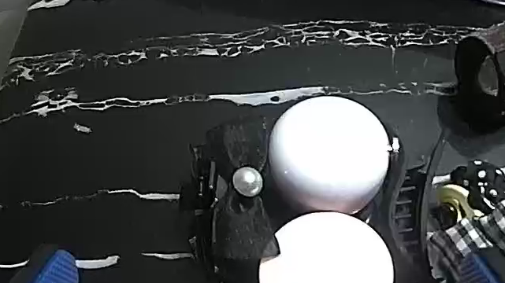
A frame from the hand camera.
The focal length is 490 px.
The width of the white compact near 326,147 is 50 mm.
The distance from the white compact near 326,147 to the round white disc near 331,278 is 54 mm.
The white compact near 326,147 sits 200 mm from the camera.
